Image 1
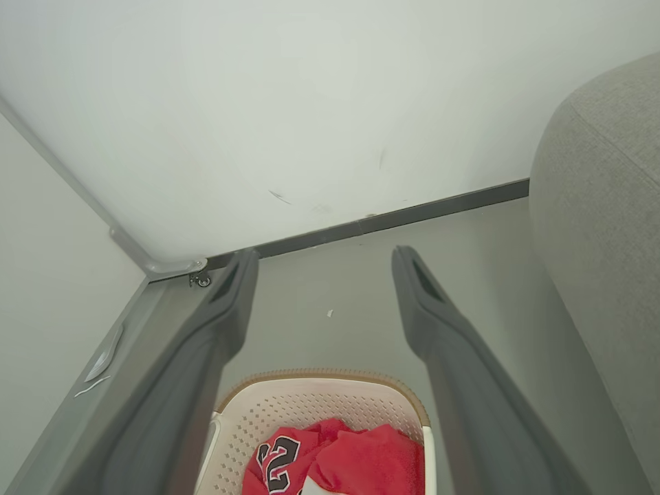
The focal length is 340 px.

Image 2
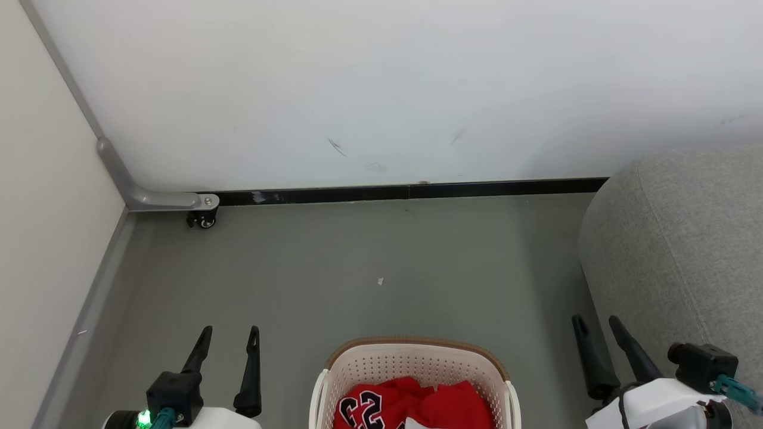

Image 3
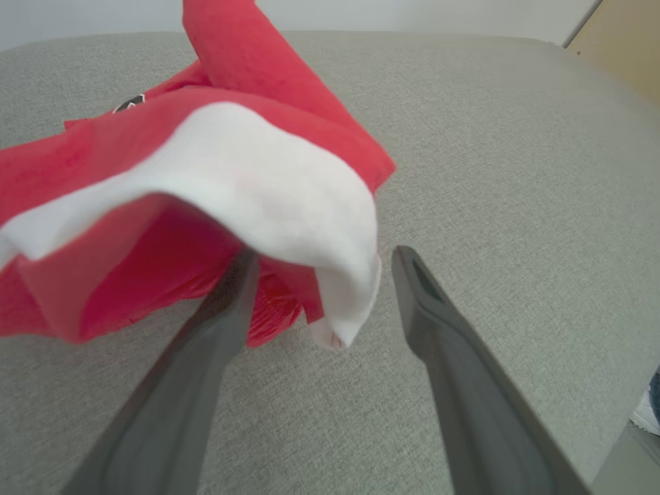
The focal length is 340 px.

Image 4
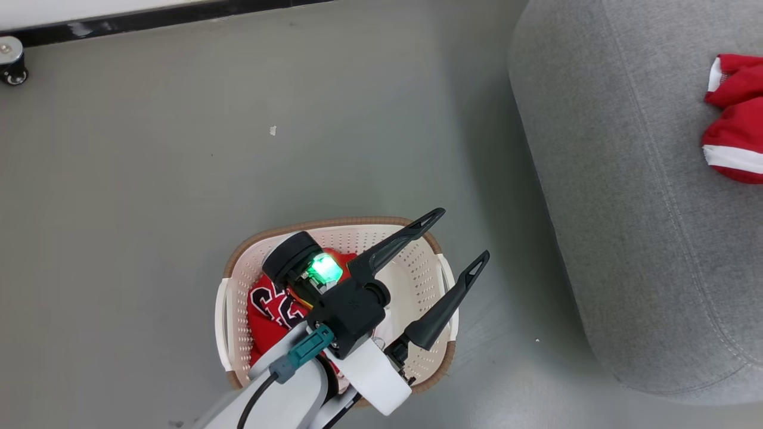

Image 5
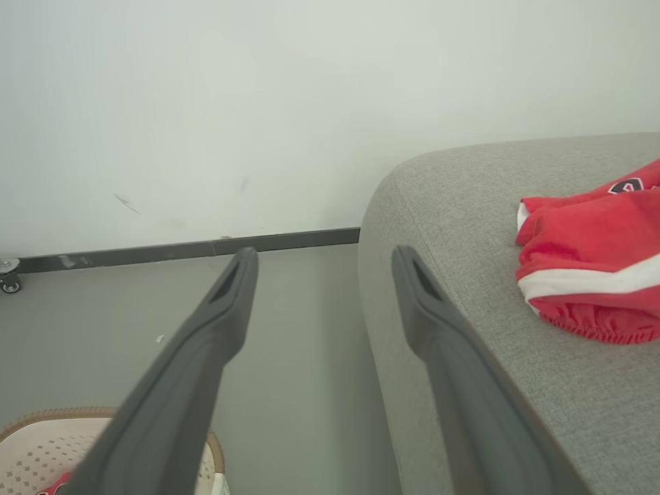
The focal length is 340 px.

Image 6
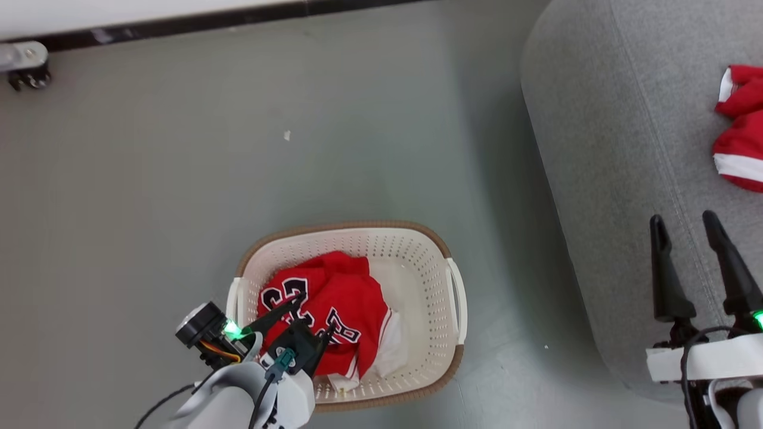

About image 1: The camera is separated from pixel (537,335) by 53.7 cm.
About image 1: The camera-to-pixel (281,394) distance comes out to 49.3 cm.
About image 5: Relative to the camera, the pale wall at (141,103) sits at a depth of 57.6 cm.
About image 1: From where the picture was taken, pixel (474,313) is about 59.9 cm away.
